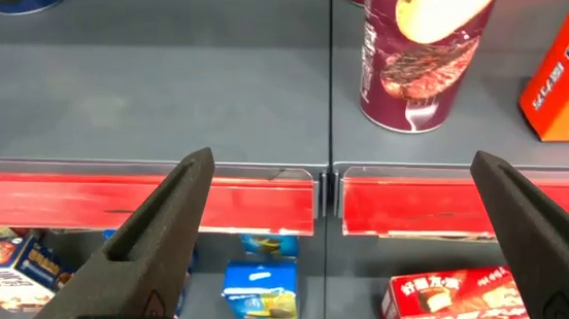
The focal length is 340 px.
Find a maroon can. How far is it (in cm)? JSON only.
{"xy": [427, 20], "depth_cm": 16.3}
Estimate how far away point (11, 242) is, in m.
0.438
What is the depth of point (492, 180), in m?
0.109
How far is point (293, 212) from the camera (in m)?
0.207
